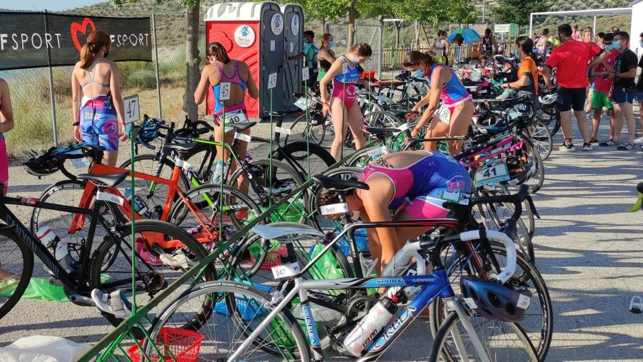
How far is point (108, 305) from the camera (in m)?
3.039
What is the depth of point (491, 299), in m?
2.621
